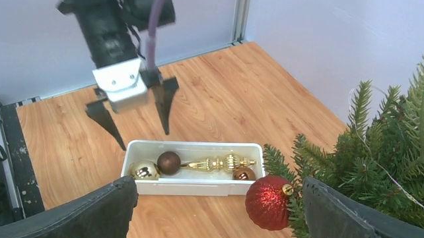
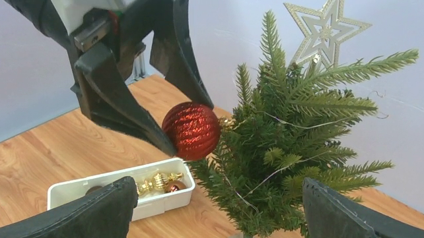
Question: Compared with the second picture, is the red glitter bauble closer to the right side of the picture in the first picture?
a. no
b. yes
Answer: b

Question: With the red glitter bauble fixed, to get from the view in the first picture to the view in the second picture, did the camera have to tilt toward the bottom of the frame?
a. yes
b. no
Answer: a

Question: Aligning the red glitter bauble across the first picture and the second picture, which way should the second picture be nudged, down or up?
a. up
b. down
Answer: b

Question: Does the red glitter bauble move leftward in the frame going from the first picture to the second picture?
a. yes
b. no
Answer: a

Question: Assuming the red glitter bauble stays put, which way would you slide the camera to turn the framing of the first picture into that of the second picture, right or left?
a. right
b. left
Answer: a

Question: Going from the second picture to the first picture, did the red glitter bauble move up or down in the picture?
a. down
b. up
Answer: a

